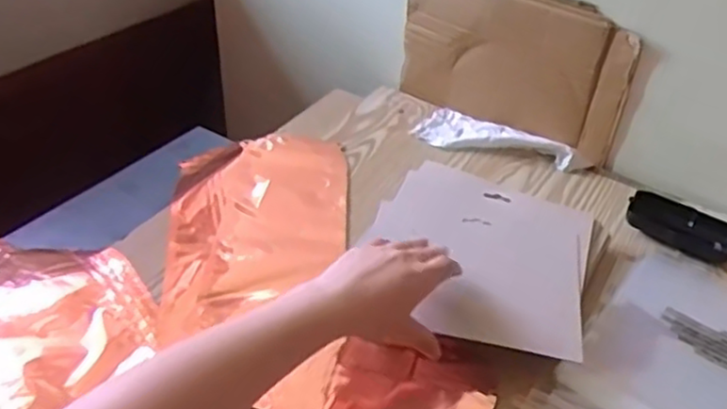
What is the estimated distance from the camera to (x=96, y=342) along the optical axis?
1.916 ft

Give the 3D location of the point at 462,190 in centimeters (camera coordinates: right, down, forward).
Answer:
(10.2, -1.4, 71.5)

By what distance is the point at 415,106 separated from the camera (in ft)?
2.948

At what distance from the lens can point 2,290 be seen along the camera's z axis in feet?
2.040

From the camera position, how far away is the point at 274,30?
3.811ft

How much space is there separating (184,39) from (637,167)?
741mm

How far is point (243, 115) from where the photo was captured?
119.9cm

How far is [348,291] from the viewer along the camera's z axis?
1.565ft

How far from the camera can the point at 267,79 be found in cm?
118.9

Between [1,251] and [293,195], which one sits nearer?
[1,251]

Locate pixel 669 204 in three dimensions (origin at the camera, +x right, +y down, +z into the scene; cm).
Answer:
(32.0, 0.0, 72.7)

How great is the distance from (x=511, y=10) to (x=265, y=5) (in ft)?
1.620

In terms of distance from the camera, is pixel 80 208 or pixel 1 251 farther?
pixel 80 208

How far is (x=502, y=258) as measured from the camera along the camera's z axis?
0.642 metres

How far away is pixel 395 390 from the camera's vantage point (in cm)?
58.5

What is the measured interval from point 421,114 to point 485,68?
9.9cm

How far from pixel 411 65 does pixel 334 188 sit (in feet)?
0.789

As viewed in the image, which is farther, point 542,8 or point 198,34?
point 198,34

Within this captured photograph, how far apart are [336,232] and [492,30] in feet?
0.999

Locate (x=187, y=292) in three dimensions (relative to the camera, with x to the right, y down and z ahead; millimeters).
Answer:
(-158, 79, 636)

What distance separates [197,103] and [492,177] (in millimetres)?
551

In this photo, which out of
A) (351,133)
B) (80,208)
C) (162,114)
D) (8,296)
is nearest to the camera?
(8,296)

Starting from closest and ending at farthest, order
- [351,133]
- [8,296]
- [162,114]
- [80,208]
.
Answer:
[8,296] < [80,208] < [351,133] < [162,114]
